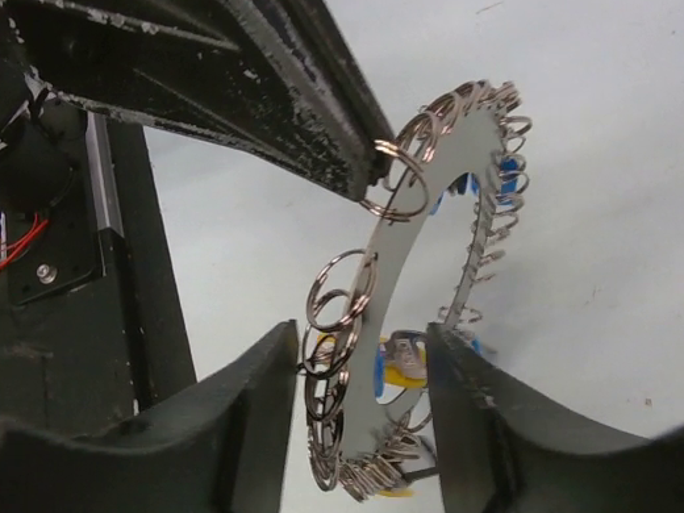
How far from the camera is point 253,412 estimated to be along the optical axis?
0.084m

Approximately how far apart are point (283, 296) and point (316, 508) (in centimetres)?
13.7

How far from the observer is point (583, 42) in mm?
407

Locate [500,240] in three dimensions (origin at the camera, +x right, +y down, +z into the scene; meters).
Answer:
(0.105, -0.011, 0.337)

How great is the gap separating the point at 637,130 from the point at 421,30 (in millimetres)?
196

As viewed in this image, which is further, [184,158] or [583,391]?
[184,158]

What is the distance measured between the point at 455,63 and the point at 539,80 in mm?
69

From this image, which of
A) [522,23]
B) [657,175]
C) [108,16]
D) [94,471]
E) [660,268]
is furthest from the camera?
[522,23]

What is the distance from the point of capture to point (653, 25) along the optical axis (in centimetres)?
40.1

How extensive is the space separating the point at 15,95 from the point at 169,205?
0.121 m

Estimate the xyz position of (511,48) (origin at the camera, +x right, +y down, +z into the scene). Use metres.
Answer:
(0.138, -0.170, 0.418)

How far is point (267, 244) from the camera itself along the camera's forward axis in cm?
37.8

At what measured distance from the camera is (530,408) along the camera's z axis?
80 millimetres

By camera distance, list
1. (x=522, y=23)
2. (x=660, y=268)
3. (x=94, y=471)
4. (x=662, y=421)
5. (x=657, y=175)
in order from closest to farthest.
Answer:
(x=94, y=471), (x=662, y=421), (x=660, y=268), (x=657, y=175), (x=522, y=23)

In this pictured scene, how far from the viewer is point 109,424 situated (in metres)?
0.333

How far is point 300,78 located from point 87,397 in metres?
0.320

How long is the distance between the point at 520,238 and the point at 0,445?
338 mm

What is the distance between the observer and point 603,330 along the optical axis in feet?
0.987

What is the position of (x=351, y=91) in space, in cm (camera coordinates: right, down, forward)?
(0.2, -3.3, 10.6)

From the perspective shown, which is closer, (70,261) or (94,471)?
(94,471)

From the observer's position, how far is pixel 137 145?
0.456 metres

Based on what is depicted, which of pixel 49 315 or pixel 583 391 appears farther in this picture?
pixel 49 315

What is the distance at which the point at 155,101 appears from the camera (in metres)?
0.122
